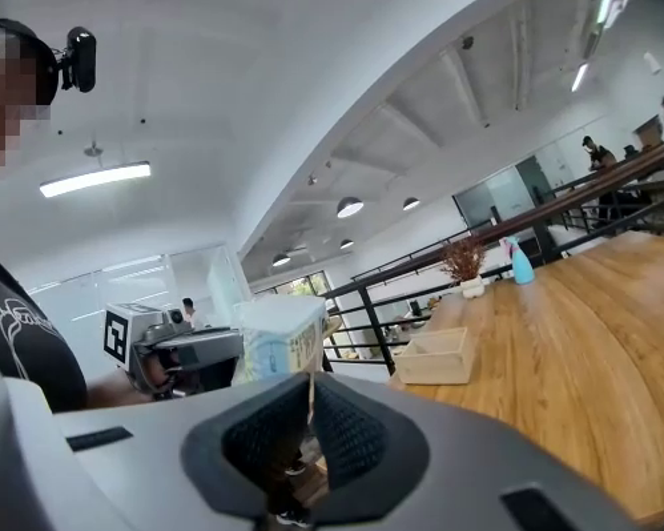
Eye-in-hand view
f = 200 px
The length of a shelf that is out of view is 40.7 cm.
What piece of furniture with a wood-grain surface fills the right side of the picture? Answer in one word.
Table
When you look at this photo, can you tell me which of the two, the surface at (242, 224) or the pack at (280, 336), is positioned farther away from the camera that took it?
the surface at (242, 224)
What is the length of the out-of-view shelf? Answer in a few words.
40.7 cm
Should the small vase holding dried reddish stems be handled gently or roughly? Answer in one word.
Gently
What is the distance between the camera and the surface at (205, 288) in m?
2.95 metres
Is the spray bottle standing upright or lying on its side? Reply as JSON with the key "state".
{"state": "upright"}
